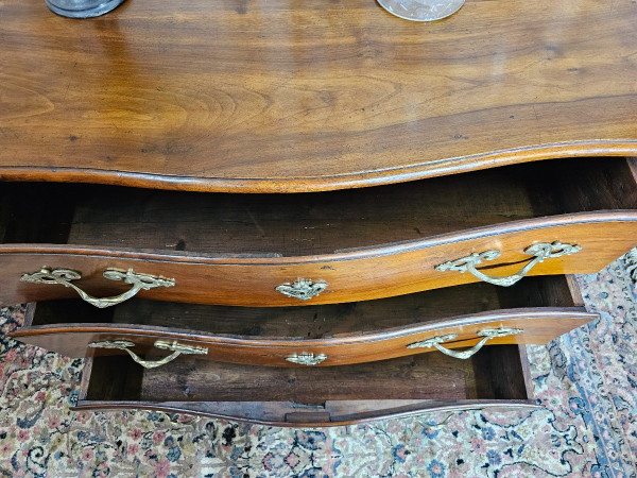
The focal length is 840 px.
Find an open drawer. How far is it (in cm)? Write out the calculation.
Position in the image: (312, 327)
Edges: (11, 336), (592, 314)
Apparent size = sqrt((592 - 11)^2 + (336 - 314)^2) = 581 px
Real size ≈ 98.1 cm
Depth = focal length * real size / apparent size = 840 * 98.1 / 581 = 141.8 cm
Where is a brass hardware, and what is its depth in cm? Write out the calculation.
Position in the image: (108, 274)
Edges: (20, 278), (172, 286)
Apparent size = sqrt((172 - 20)^2 + (286 - 278)^2) = 152 px
Real size ≈ 23.0 cm
Depth = focal length * real size / apparent size = 840 * 23.0 / 152 = 127.1 cm
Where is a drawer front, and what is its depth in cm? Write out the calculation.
Position in the image: (312, 351)
Edges: (15, 338), (592, 317)
Apparent size = sqrt((592 - 15)^2 + (338 - 317)^2) = 577 px
Real size ≈ 95.1 cm
Depth = focal length * real size / apparent size = 840 * 95.1 / 577 = 138.4 cm
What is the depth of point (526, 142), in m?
1.150
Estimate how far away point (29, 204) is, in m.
1.379
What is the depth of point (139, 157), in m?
1.156
